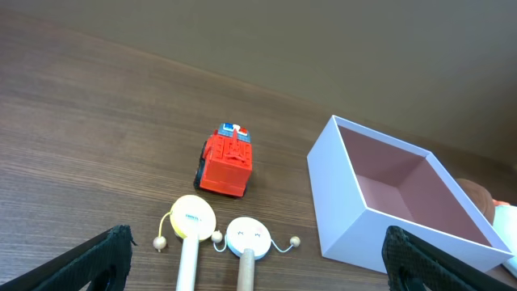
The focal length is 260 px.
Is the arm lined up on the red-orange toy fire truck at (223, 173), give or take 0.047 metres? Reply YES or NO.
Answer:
NO
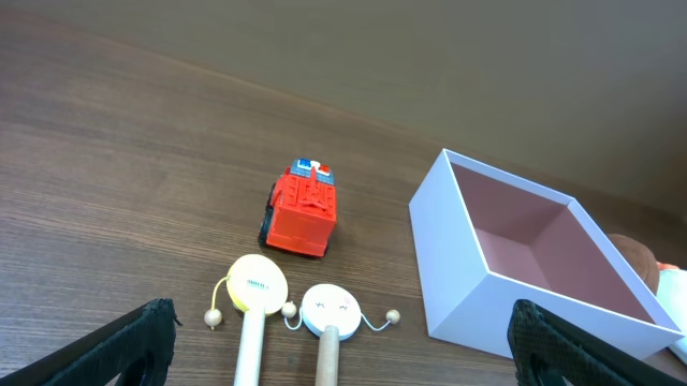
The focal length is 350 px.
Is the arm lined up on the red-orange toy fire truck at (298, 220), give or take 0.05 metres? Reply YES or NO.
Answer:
NO
